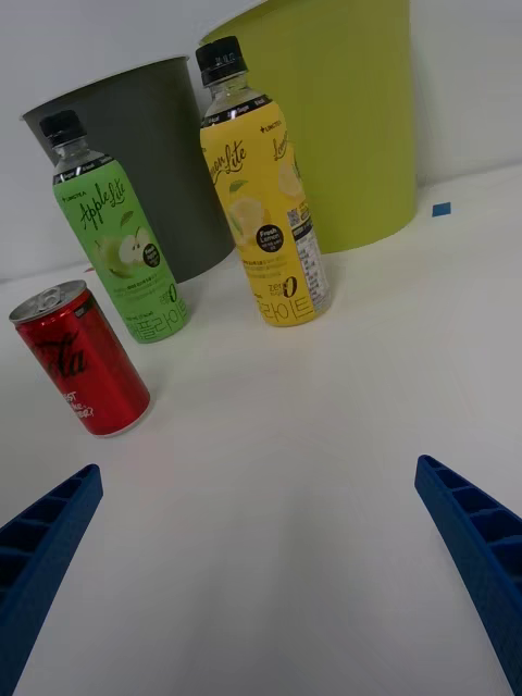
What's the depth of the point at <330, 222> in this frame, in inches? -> 17.6
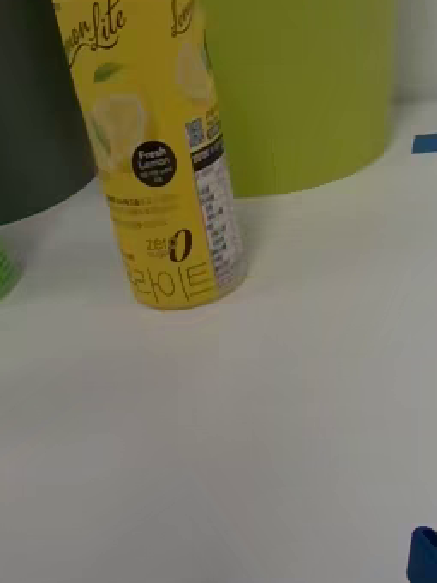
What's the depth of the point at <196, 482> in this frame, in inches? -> 9.5
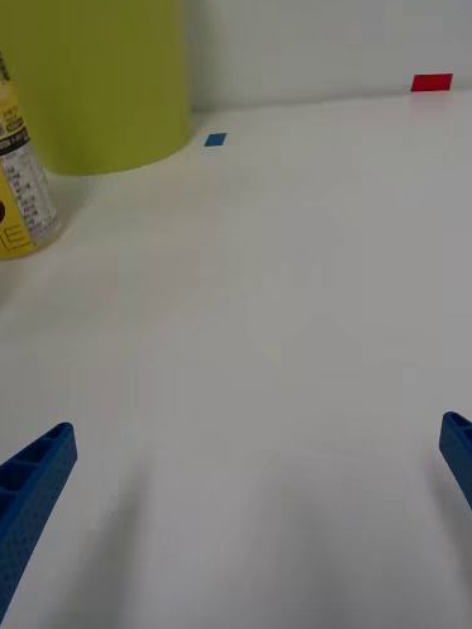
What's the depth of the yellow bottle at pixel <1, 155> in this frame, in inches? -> 12.1
